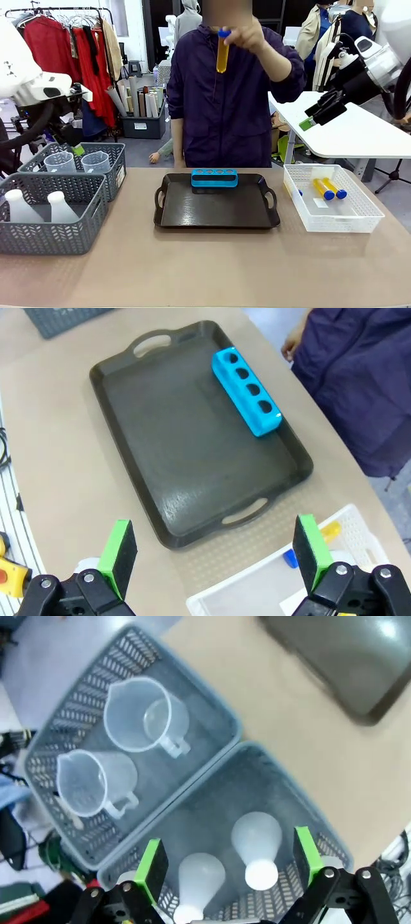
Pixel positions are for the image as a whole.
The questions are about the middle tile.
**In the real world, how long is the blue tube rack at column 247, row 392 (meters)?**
0.174 meters

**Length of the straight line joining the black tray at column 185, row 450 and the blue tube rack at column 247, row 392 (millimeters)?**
148 millimeters

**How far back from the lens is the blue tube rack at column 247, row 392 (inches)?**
20.1 inches

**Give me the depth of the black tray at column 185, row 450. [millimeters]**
523 millimeters

